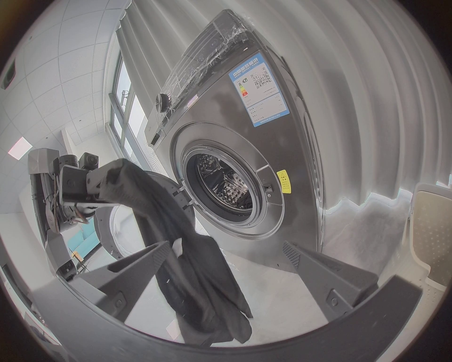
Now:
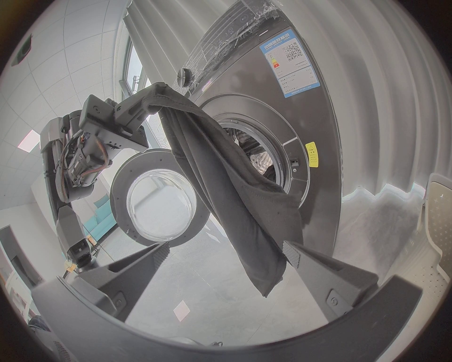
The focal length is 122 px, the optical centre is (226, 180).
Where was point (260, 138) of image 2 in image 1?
[234, 165]
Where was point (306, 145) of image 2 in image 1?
[278, 173]
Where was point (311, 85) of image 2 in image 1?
[280, 113]
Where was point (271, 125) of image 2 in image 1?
[243, 153]
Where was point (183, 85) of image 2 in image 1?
[161, 110]
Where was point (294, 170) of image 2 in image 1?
[269, 195]
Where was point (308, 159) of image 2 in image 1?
[281, 186]
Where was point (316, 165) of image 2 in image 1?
[289, 191]
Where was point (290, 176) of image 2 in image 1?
[266, 201]
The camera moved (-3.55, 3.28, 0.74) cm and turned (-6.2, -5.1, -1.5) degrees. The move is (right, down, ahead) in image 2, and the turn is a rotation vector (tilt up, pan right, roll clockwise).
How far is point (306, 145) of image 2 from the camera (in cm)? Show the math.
In image 1: (278, 173)
Lens distortion: too large to triangulate
Estimated depth: about 20.8 cm
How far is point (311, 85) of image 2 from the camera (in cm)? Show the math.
In image 1: (280, 113)
Lens distortion: too large to triangulate
Estimated depth: about 14.0 cm
